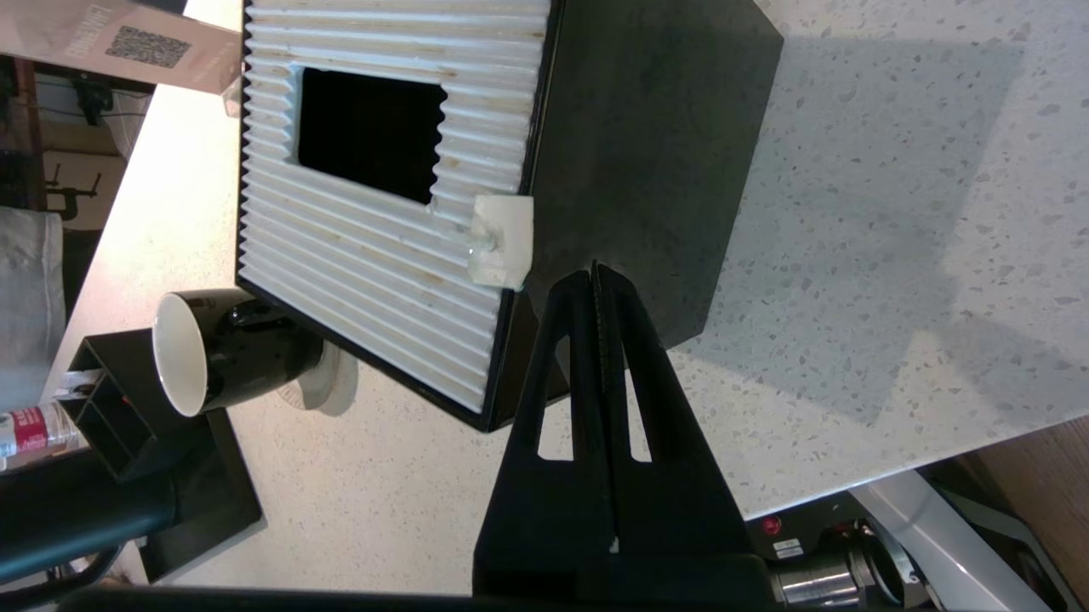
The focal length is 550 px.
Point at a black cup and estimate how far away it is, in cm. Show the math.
Location: (232, 347)
Opposite edges: (221, 289), (251, 398)
Apparent span = √((251 - 221)² + (398 - 289)²) = 113 px
True span ≈ 8.2 cm
Distance from the camera = focal length · true span / apparent span = 550 · 8.2 / 113 = 39.9 cm
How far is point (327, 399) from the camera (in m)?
0.458
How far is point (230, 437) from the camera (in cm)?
57.1
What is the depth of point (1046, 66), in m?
0.181
